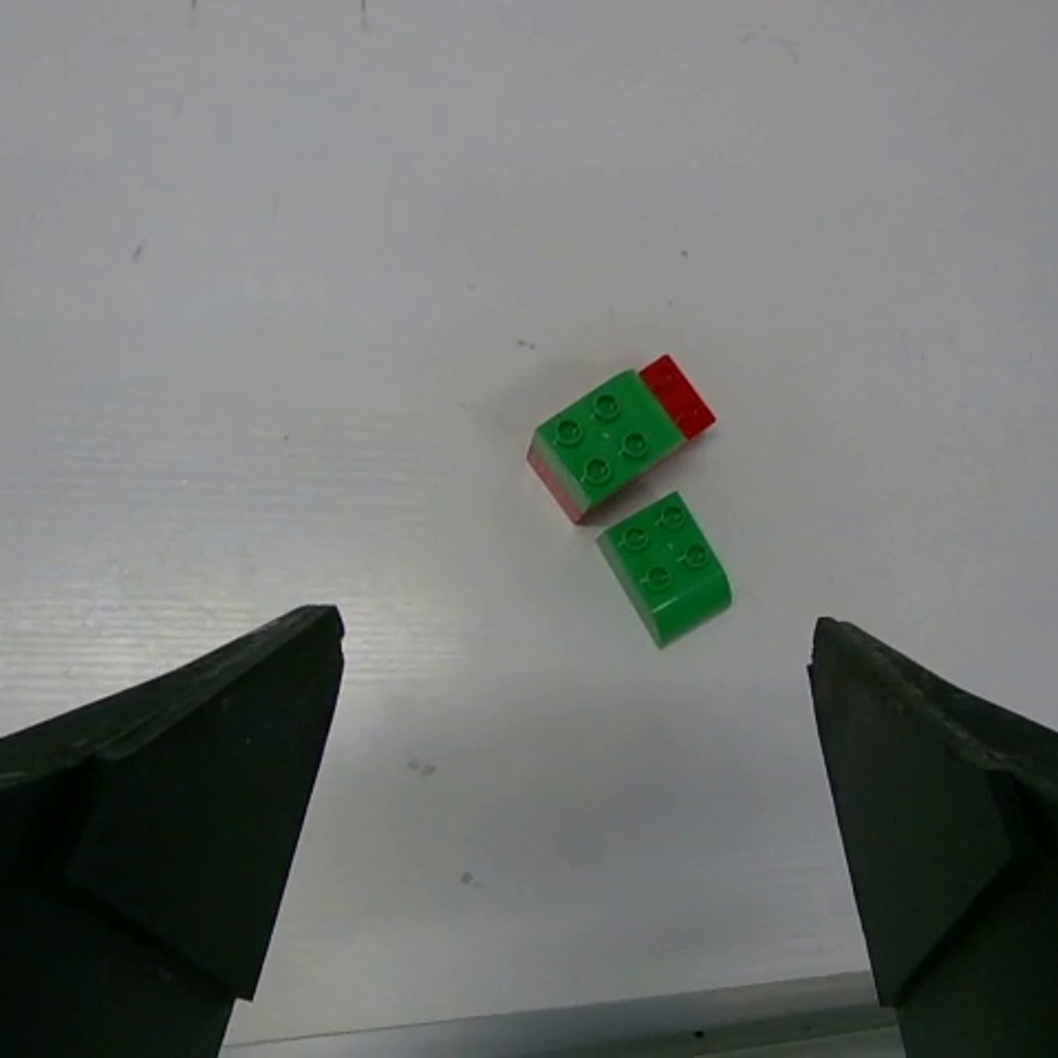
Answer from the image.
Question: The green brick near <613, 435> needs to end up where the green lego near <666, 567> is; how far left/right, up/down and forward/back should it go by the camera's axes?
A) right: 1.9 centimeters / down: 4.5 centimeters / forward: 1.3 centimeters
B) right: 1.9 centimeters / up: 4.5 centimeters / forward: 1.3 centimeters
Answer: A)

Question: Does the green brick near <613, 435> have a width above 2 centimeters?
A) Yes
B) No
Answer: A)

Question: Would a 1.6 centimeters gap between the fingers be too small for the green lego near <666, 567>?
A) Yes
B) No
Answer: A)

